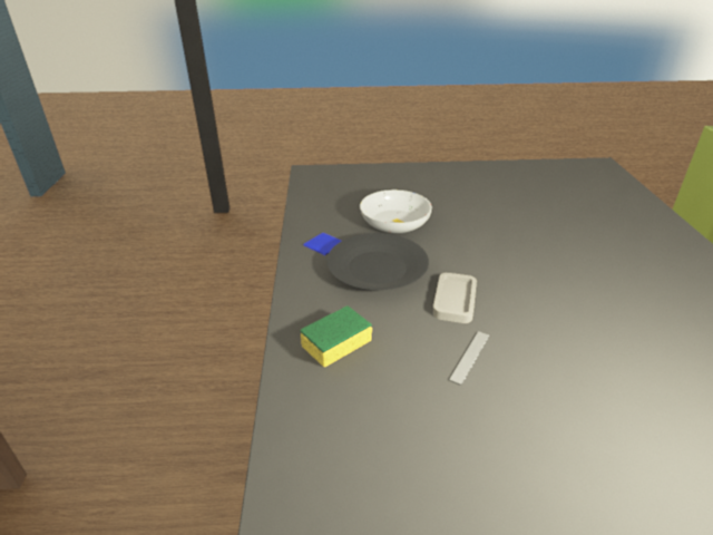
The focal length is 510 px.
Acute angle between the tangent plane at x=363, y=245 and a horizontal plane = 24 degrees
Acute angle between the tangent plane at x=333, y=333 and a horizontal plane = 0 degrees
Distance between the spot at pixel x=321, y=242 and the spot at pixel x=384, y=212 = 0.179 metres
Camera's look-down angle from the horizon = 35 degrees
